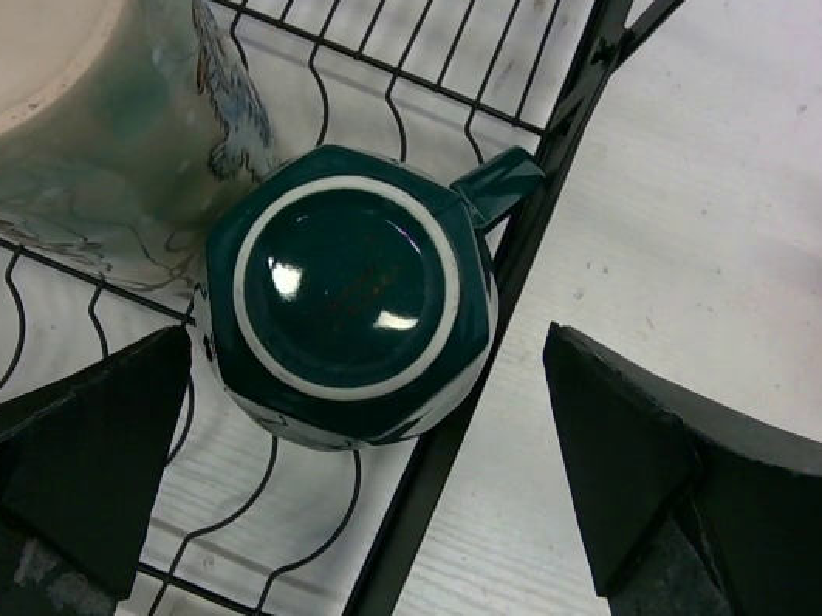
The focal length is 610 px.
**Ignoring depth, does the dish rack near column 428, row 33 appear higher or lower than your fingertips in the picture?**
The dish rack near column 428, row 33 is higher in the picture.

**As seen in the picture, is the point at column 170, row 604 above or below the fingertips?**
In the picture, the point at column 170, row 604 is below the fingertips.

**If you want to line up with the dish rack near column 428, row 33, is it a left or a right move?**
It's right for the dish rack near column 428, row 33.

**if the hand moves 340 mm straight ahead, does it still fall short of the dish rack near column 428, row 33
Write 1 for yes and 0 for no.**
0

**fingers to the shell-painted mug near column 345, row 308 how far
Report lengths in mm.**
Roughly 32 mm.

